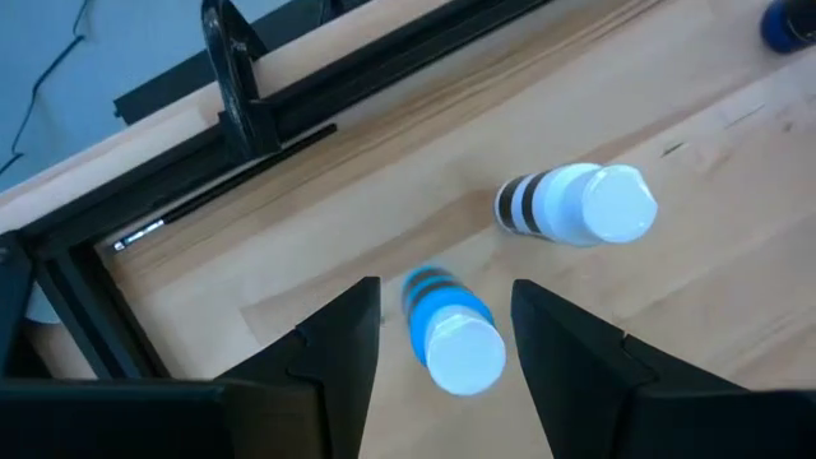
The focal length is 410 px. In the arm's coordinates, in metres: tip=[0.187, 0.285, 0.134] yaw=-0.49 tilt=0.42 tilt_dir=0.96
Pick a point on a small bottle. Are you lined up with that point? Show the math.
Small bottle: at (582, 204)
Where the gripper would land: (428, 290)
Gap right in the image ≈ 0.048 m
Gap up in the image ≈ 0.030 m
Image right, in the arm's axes = (cos(yaw), sin(yaw)) = (cos(-0.49), sin(-0.49)) = (0.882, -0.471)
Image up, in the arm's axes = (-sin(yaw), cos(yaw)) = (0.471, 0.882)
Move = gap right × image right + gap up × image up = 0.048 × (0.882, -0.471) + 0.030 × (0.471, 0.882) = (0.056, 0.004) m
Goal = tip + move = (0.187, 0.285) + (0.056, 0.004) = (0.243, 0.289) m
Length of the move = √(0.056² + 0.004²) = 0.056 m
Lined up (within 0.02 m)? 0.056 ≥ 0.02, so no
